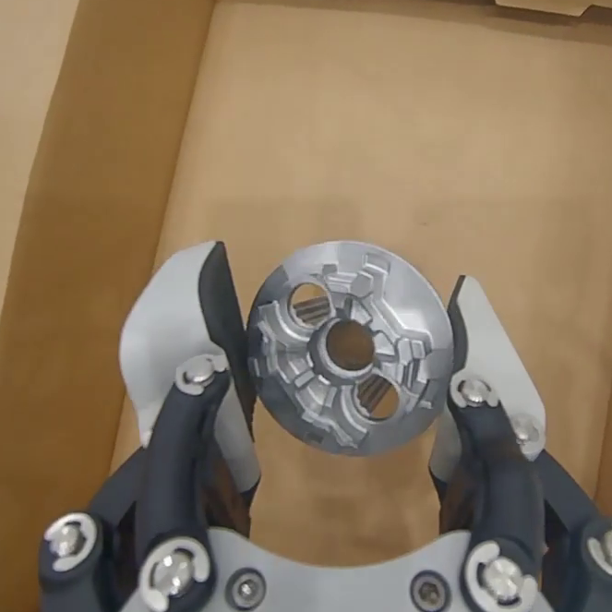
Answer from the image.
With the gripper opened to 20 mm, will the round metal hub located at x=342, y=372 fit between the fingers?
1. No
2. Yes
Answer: 1
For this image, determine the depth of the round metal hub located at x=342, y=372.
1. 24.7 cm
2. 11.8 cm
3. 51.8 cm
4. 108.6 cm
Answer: 2
